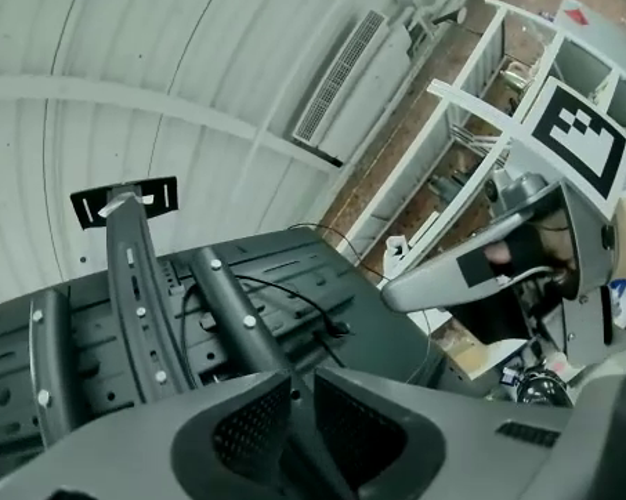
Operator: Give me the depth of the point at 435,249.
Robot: 173.4 centimeters
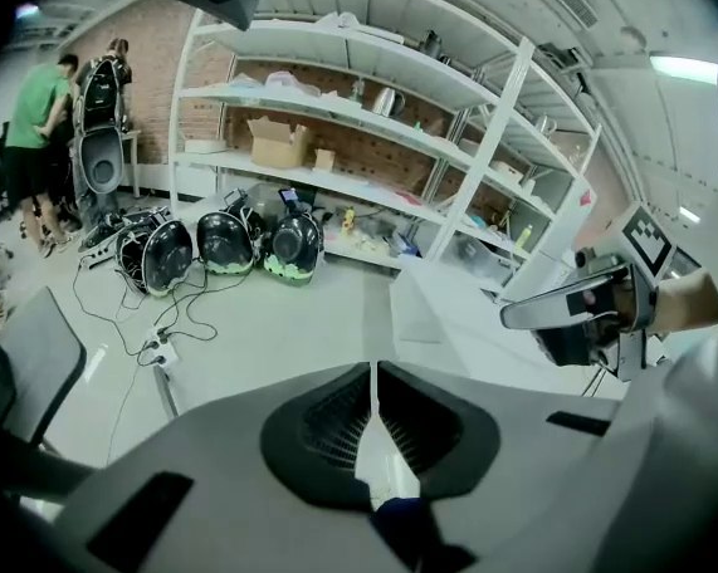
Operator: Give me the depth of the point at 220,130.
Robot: 113.8 centimeters
